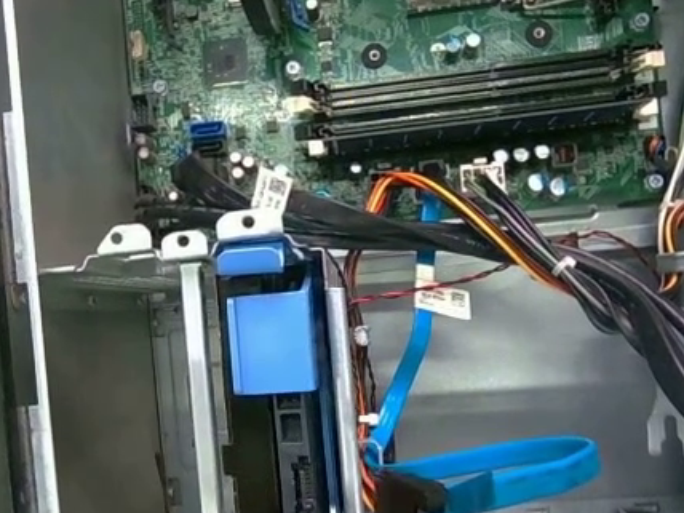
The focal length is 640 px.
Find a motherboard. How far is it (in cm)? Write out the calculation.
Pixel: (333, 58)
Opposite edges: (131, 69), (656, 69)
Apparent size = 656 − 131 = 525 px
Real size ≈ 24.3 cm
Depth = focal length × real size ÷ apparent size = 640 × 24.3 ÷ 525 = 29.6 cm
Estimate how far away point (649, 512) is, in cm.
29.9
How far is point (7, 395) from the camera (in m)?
0.161
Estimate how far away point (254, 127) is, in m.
0.309
